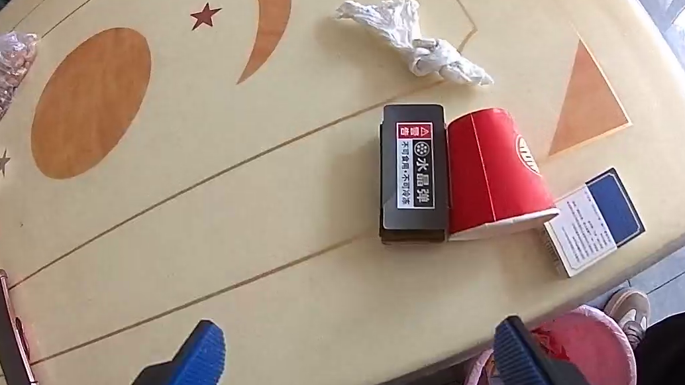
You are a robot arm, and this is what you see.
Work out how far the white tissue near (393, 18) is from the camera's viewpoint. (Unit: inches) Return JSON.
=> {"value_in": 12.9}
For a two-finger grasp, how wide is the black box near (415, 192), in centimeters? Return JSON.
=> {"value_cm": 5.0}
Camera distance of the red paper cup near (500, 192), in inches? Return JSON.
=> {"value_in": 10.4}
